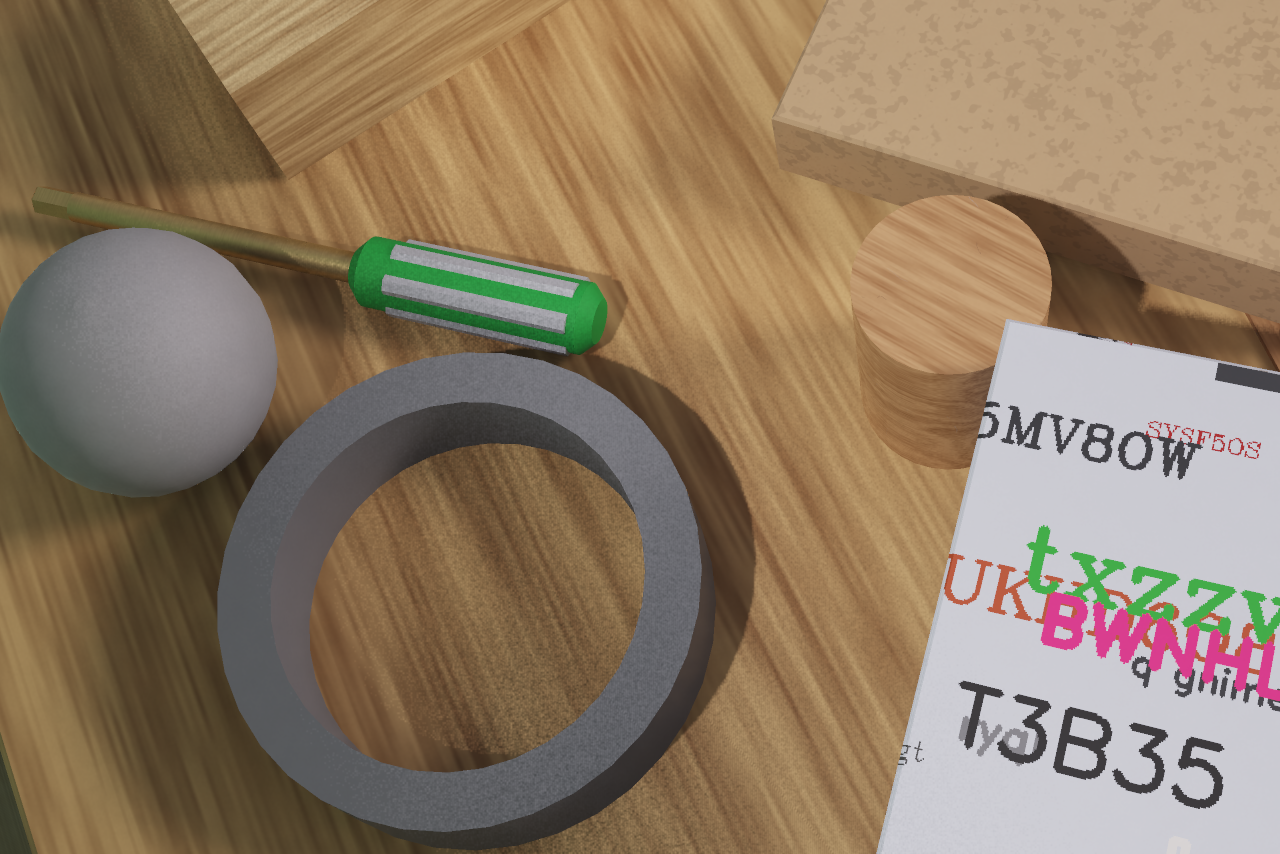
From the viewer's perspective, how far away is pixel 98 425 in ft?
1.15

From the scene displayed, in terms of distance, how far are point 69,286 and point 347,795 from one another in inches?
4.50

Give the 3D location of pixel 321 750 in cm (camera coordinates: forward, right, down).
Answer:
(34.3, -6.1, 6.2)

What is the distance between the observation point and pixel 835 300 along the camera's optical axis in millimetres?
388

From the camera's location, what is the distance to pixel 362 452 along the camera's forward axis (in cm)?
37.2

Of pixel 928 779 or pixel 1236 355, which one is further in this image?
pixel 1236 355

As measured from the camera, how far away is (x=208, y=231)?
405 millimetres

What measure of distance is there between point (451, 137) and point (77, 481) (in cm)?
11.8

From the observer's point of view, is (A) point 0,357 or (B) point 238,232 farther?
(B) point 238,232

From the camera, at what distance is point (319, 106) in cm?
40.6

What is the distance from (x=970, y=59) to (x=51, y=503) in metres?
0.22

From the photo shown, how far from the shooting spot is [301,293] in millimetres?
409

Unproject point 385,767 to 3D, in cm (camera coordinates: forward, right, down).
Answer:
(34.0, -4.9, 6.5)

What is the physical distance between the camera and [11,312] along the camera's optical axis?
1.182ft

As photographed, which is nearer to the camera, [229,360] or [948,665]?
[948,665]

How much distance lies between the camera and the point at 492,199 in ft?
1.35

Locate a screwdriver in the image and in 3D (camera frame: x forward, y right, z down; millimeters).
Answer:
(391, 275), at (388, -54, -33)

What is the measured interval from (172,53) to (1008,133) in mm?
207
